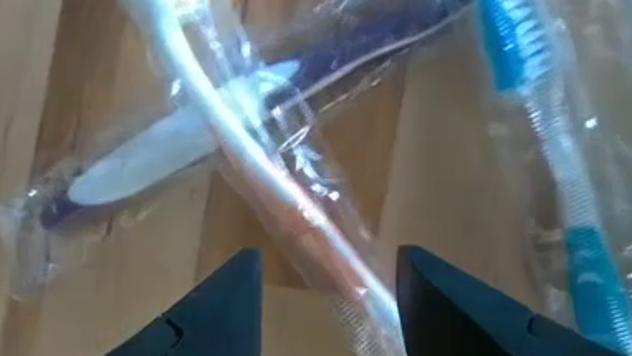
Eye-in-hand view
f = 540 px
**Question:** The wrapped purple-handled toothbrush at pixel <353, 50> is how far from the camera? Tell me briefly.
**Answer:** Close to 13.3 centimetres.

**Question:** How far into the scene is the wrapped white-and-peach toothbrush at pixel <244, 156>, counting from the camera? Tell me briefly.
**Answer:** Around 12.6 centimetres.

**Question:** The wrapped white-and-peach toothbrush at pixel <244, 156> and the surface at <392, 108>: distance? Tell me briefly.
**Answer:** Around 3.9 centimetres.

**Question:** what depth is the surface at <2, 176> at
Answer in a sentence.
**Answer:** Its depth is about 12.6 centimetres.

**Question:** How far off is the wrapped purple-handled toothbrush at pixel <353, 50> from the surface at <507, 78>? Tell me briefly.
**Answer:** Looks like 3.7 centimetres.

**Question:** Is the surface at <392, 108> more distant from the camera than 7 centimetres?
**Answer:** yes

